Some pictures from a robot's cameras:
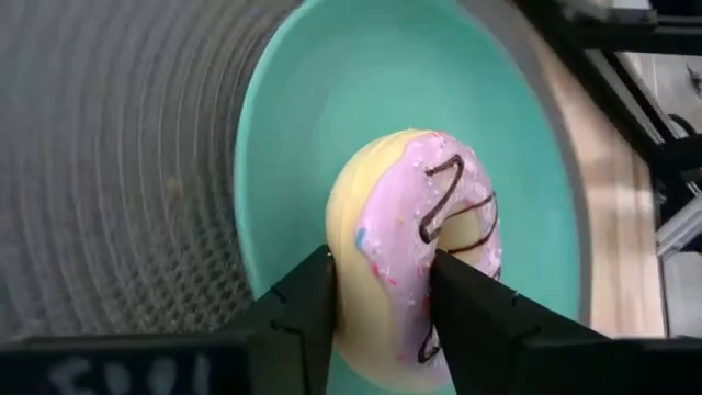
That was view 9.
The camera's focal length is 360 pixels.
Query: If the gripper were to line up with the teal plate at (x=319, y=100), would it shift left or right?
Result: left
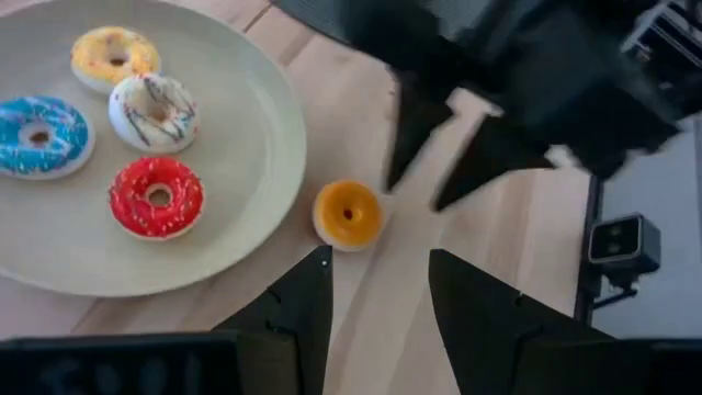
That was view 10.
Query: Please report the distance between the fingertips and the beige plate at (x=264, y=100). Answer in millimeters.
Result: 197
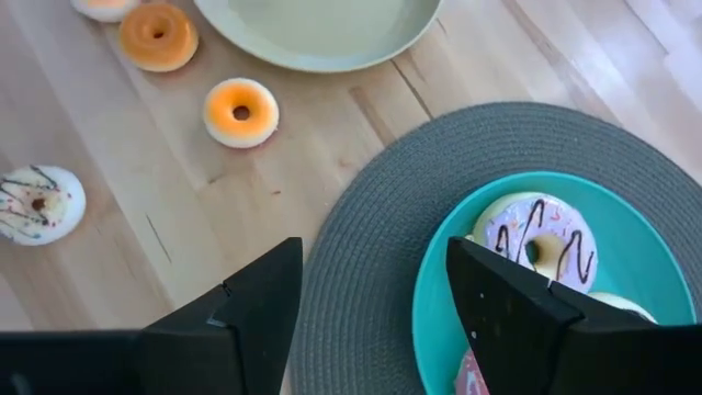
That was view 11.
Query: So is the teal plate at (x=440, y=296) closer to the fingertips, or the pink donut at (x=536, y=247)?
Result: teal plate
